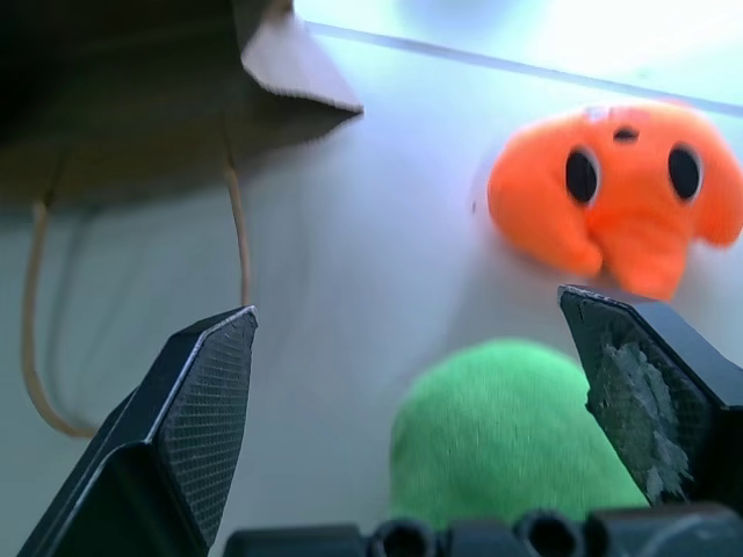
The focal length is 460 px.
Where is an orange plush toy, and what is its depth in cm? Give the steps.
Pixel: (612, 186)
Endpoints: (592, 275), (648, 102)
Span in the image = sqrt((648 - 592)^2 + (275 - 102)^2) = 182 px
True span ≈ 7.1 cm
Distance = focal length * true span / span in the image = 460 * 7.1 / 182 = 17.9 cm
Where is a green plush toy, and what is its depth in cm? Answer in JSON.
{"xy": [496, 435], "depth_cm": 10.9}
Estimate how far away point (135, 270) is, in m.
0.191
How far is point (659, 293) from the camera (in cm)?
15.9
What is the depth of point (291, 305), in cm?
18.1
